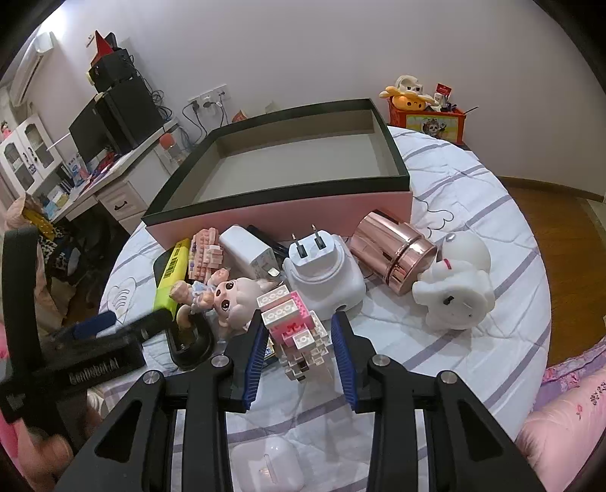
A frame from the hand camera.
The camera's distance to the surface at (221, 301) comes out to 160 mm.
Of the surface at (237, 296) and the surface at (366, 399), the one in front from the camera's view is the surface at (366, 399).
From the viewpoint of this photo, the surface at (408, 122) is 762 mm away.
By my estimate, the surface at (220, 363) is 75 mm from the camera.
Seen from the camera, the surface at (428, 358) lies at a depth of 125 mm.
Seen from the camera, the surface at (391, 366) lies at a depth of 71 mm.
